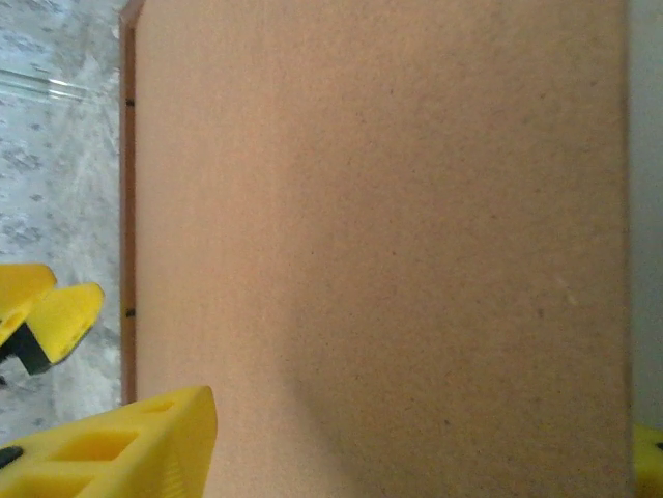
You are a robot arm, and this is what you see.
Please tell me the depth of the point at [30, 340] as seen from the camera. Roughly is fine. 30 centimeters
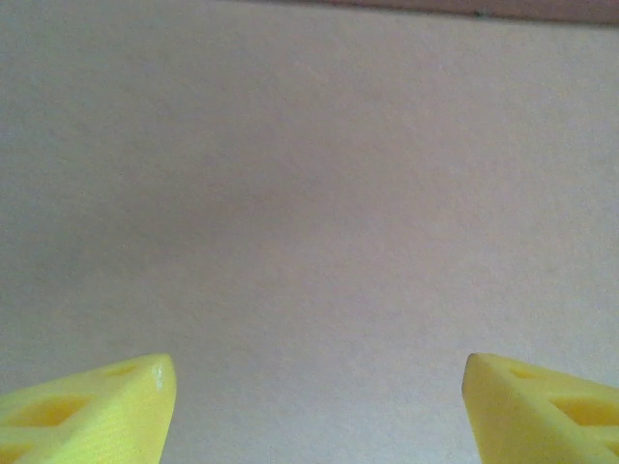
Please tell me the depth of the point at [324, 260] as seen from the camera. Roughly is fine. 16 centimeters
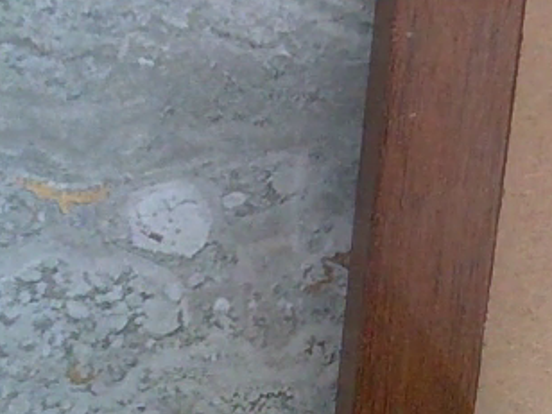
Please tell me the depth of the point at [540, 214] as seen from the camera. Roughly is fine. 10 centimeters
